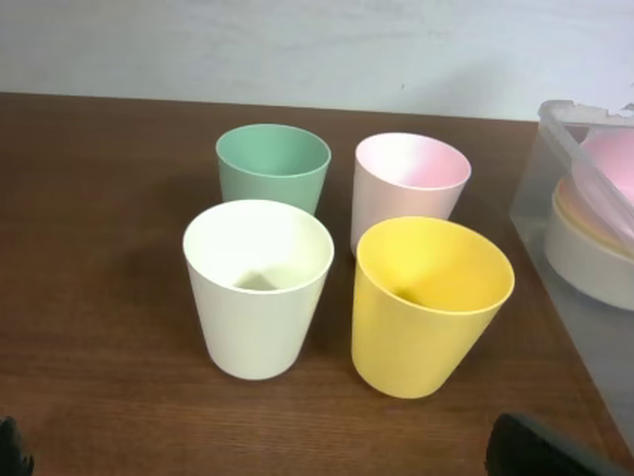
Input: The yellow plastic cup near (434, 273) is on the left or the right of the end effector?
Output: right
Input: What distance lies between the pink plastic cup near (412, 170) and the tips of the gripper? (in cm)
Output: The pink plastic cup near (412, 170) is 30.7 centimeters away.
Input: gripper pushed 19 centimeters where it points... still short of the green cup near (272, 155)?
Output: Yes.
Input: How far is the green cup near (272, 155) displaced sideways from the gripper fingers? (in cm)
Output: Just about 0.7 centimeters to the right.
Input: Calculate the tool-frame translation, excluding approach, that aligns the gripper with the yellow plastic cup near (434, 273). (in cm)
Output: Aligning the claw with the yellow plastic cup near (434, 273) in the gripper's frame takes 10.2 centimeters to the right and 5.6 centimeters down.
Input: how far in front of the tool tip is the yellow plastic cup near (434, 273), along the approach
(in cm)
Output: 18.6 centimeters or so.
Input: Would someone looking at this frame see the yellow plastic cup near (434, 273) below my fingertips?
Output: No.
